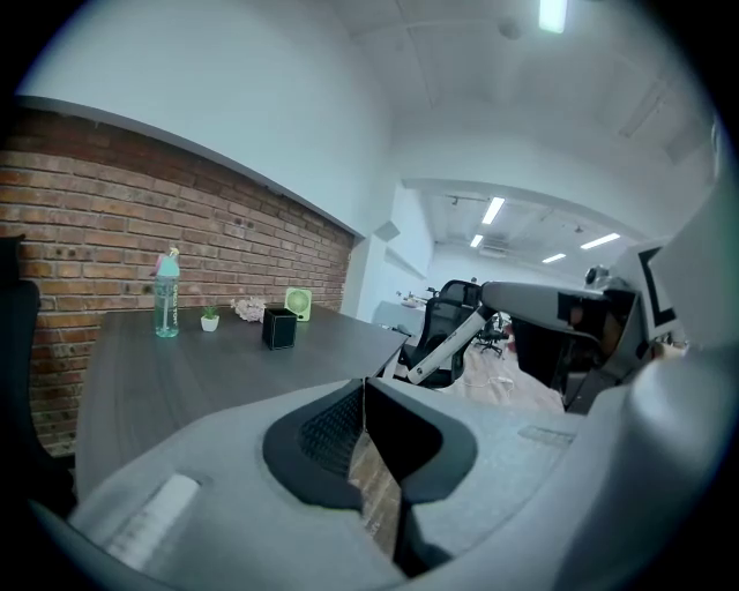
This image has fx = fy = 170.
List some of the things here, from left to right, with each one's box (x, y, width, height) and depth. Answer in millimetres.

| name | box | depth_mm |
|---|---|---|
| small potted plant | [201, 306, 18, 25] | 500 |
| white flower decoration | [231, 297, 35, 26] | 684 |
| black box | [262, 307, 35, 43] | 530 |
| green square fan | [285, 287, 27, 35] | 871 |
| black office chair | [398, 298, 78, 90] | 1181 |
| black office chair | [439, 280, 43, 28] | 1130 |
| black office chair | [476, 316, 33, 42] | 3369 |

